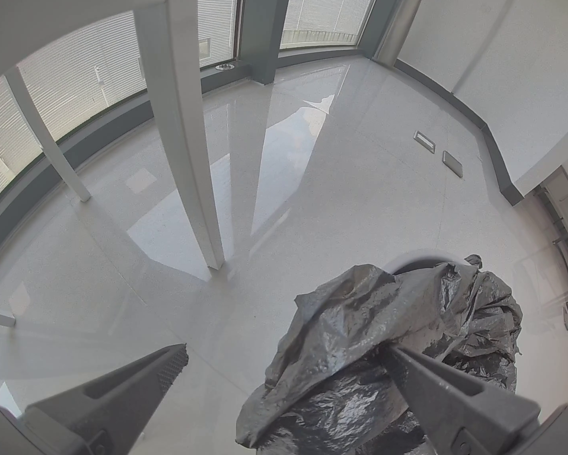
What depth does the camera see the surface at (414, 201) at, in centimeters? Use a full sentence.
Measured from the camera, the surface at (414, 201) is 55.7 centimeters away.

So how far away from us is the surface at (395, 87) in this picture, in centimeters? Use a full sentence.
The z-distance from the camera to the surface at (395, 87) is 114.4 centimeters.

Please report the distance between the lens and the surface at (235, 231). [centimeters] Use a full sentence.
From the viewpoint of this photo, the surface at (235, 231) is 39.8 centimeters away.

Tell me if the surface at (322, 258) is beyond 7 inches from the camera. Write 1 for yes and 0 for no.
1

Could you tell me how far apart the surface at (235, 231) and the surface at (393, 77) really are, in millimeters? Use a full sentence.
The distance from the surface at (235, 231) to the surface at (393, 77) is 1775 millimeters.

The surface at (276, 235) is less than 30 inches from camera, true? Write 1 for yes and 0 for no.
1

